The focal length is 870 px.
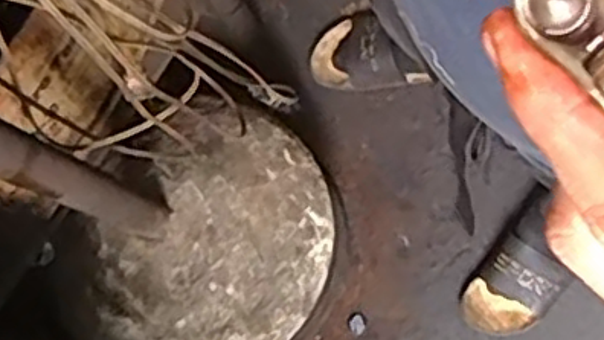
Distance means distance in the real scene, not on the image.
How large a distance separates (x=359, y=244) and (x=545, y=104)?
1.21 m

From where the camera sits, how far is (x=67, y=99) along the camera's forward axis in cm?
105.9

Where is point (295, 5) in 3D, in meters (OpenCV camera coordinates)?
(-0.009, -0.273, 1.444)

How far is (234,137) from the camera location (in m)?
1.15

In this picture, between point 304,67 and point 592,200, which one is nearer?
point 592,200

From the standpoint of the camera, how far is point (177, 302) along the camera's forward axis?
110.3cm

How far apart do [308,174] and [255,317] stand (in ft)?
0.66

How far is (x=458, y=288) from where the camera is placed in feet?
4.36

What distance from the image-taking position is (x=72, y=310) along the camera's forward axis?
118.0 centimetres

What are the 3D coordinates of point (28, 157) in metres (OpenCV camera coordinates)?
(-0.220, -0.010, 0.739)

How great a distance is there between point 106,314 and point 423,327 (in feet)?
1.56

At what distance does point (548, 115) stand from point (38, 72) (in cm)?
89.9

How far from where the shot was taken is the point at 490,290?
129.0 centimetres

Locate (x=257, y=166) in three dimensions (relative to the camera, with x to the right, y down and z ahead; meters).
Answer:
(-0.056, -0.004, 1.146)

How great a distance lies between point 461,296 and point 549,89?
1196 millimetres

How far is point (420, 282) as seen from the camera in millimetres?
1341

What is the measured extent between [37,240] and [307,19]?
21.78 inches

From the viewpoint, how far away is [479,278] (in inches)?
51.25

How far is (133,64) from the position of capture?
0.74 meters
